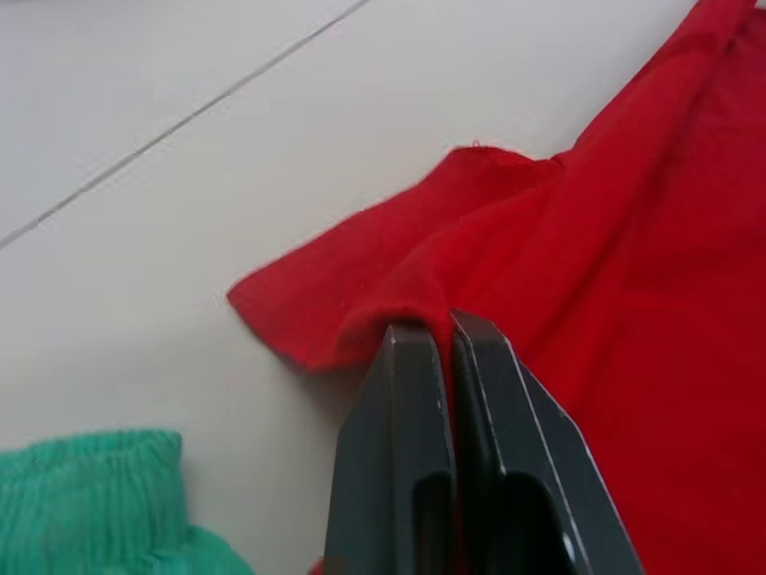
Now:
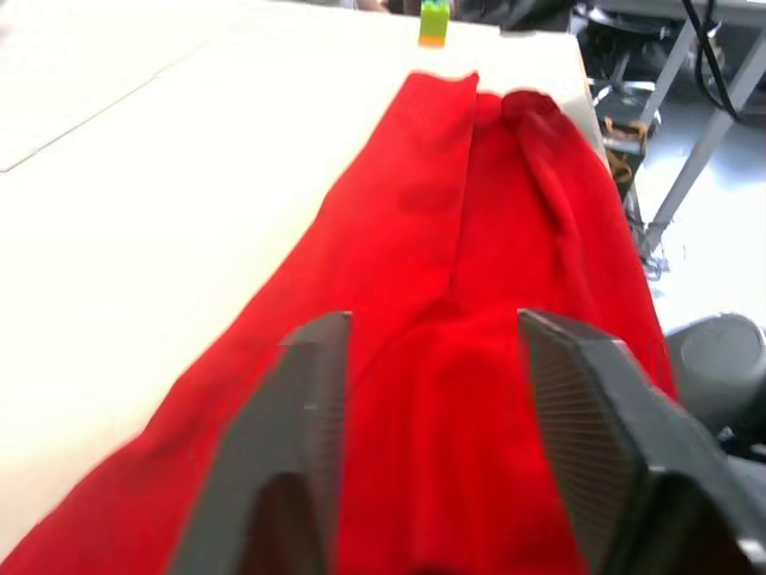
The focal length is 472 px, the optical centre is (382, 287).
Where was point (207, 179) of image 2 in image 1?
[476, 108]
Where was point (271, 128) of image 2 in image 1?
[537, 55]
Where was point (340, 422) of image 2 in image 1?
on the gripper
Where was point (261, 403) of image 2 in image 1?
on the gripper
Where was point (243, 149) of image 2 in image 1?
[510, 76]
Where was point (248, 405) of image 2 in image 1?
on the gripper
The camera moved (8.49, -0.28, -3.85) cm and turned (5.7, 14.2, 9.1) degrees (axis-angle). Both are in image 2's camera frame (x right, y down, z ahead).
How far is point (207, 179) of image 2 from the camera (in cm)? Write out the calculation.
Match in image 1: (476, 108)
Lens distortion: small
Corrected for the turn = (476, 108) rotated by (-5.7, -14.2, -9.1) degrees = (333, 159)
Shift in x = 333 - 207 = 126 px
Pixels from centre = 333 - 382 = -49 px
Depth = (focal length * move right - pixels from centre * move ahead) / shift = (472 * 8.49 - (-49) * (-3.85)) / 126 = (4007.28 - 188.65) / 126 = 3818.63 / 126 = 30.3 cm
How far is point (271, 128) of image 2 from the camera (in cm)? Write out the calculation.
Match in image 1: (537, 55)
Lens distortion: small
Corrected for the turn = (537, 55) rotated by (-5.7, -14.2, -9.1) degrees = (380, 108)
Shift in x = 380 - 271 = 109 px
Pixels from centre = 380 - 382 = -2 px
Depth = (focal length * move right - pixels from centre * move ahead) / shift = (472 * 8.49 - (-2) * (-3.85)) / 109 = (4007.28 - 7.7) / 109 = 3999.58 / 109 = 36.7 cm
